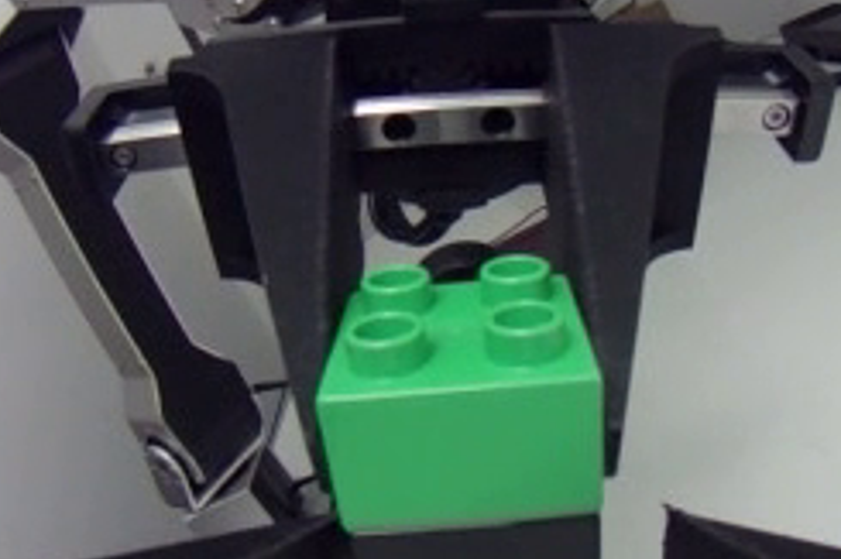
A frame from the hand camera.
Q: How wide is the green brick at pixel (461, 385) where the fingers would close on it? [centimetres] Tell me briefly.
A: It's about 3.1 centimetres across.
